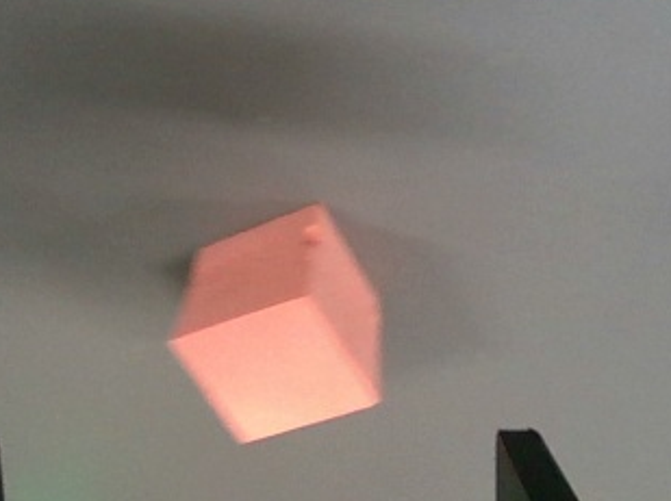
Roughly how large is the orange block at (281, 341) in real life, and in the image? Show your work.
Actual span ≈ 8.2 cm
Endpoints: (240, 235), (312, 421)
Span in pixels = √((312 - 240)² + (421 - 235)²) = 199 px
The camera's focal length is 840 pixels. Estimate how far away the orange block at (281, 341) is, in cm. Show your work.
Depth = focal length × actual span / span in pixels = 840 × 8.2 / 199 = 34.6 cm
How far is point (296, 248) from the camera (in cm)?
33.6
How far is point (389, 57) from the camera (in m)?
0.325
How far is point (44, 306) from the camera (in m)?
0.401
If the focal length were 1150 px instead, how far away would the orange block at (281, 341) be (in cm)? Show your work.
Depth = focal length × actual span / span in pixels = 1150 × 8.2 / 199 = 47.4 cm
